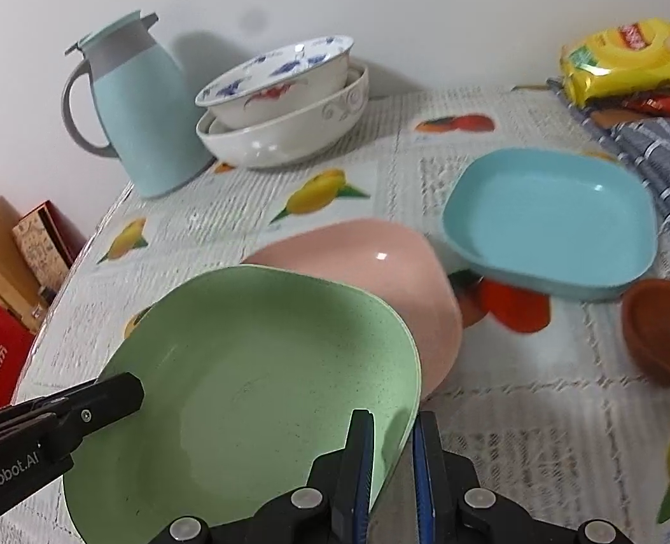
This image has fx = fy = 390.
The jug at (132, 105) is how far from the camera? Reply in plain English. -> Estimated at 38.8 centimeters.
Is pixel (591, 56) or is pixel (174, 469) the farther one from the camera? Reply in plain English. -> Pixel (591, 56) sits farther back.
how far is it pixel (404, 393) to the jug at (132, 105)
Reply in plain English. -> Best guess: 44.3 centimeters.
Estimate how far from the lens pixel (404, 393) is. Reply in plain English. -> Somewhere near 12.8 centimeters.
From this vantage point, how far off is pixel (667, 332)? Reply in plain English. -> Roughly 15.8 centimeters.
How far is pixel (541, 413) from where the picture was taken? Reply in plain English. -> Approximately 16.5 centimeters.
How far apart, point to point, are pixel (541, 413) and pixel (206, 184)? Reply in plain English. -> About 41.6 centimeters, straight-line.
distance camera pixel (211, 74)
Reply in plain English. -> About 49.3 centimeters from the camera.
